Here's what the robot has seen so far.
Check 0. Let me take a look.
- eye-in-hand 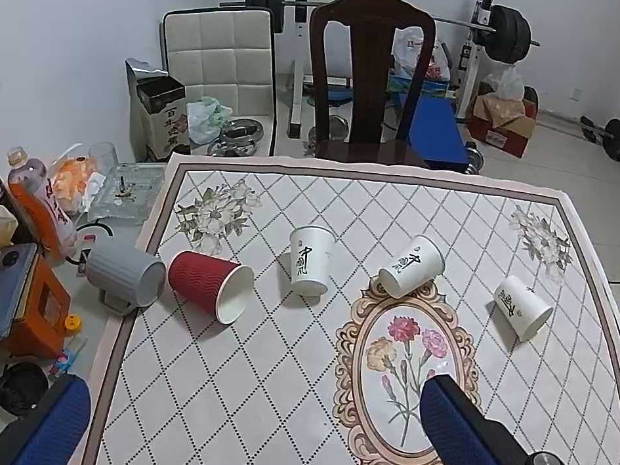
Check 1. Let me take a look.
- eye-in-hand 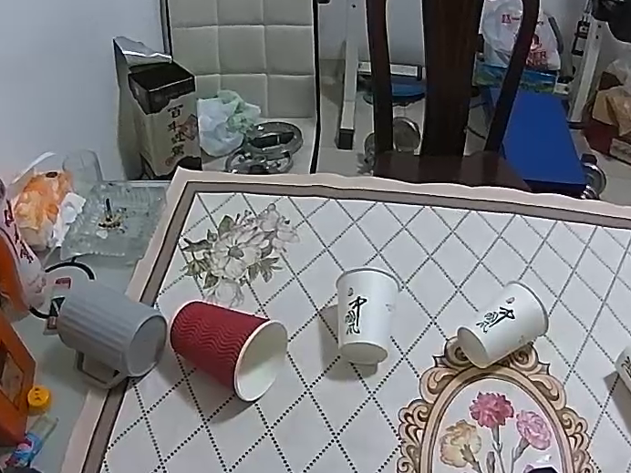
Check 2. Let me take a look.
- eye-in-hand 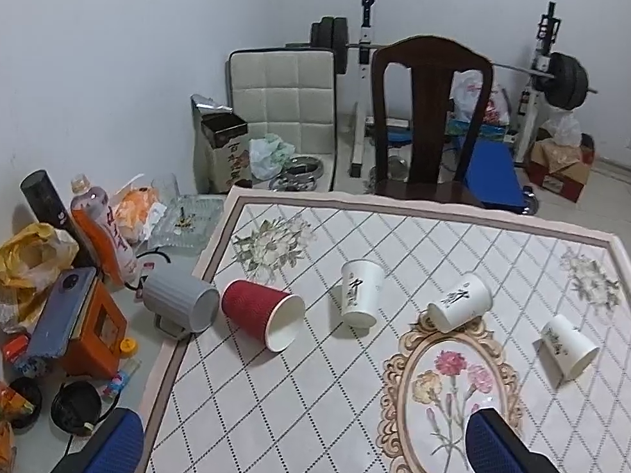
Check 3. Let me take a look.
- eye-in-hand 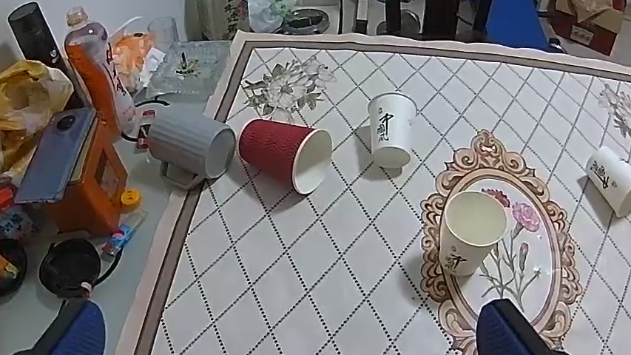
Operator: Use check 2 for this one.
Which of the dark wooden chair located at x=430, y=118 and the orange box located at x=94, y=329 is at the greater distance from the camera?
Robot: My answer is the dark wooden chair.
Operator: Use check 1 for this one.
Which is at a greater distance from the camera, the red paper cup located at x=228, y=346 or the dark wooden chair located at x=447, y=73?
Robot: The dark wooden chair is more distant.
